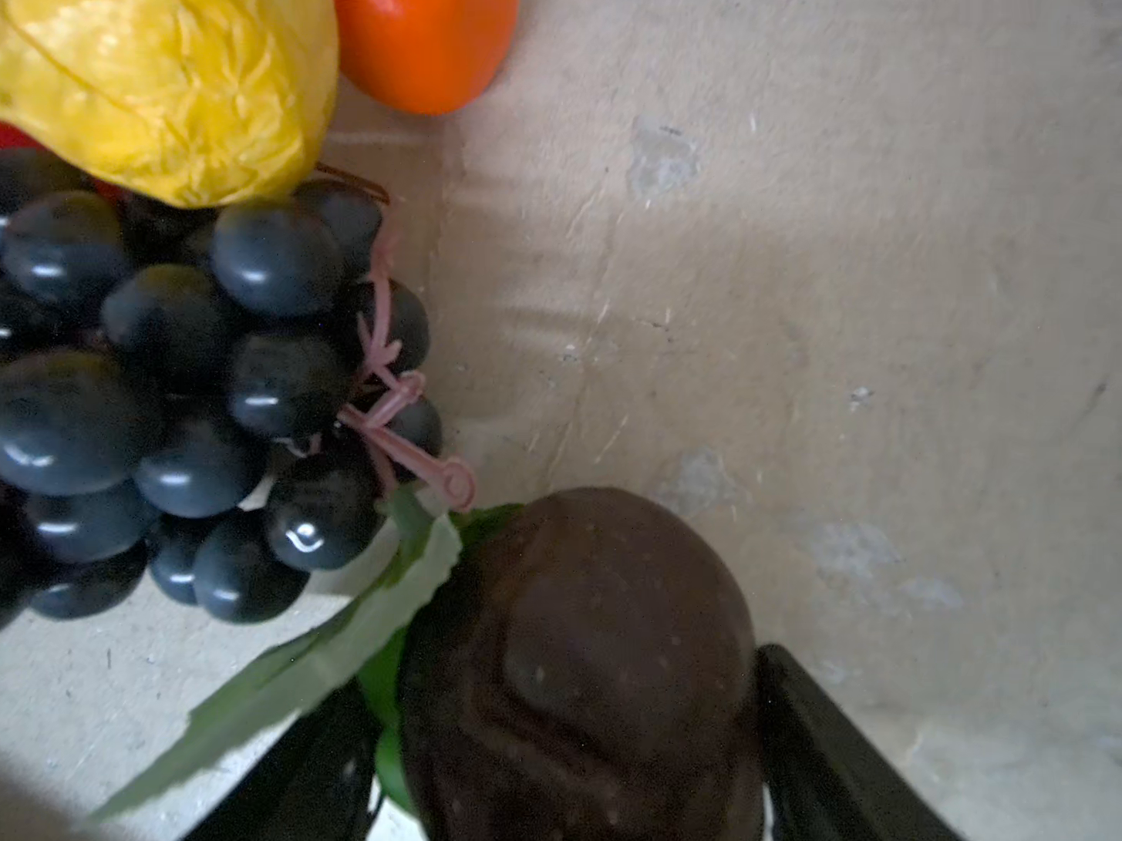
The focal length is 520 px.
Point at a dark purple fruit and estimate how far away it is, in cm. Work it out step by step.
Location: (65, 418)
Endpoints: (55, 351), (81, 493)
Size in the image = √((81 - 55)² + (493 - 351)²) = 144 px
True size ≈ 1.7 cm
Depth = focal length × true size / size in the image = 520 × 1.7 / 144 = 6.1 cm
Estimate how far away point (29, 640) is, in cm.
12.8
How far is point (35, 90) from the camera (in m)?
0.064
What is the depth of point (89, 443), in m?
0.065
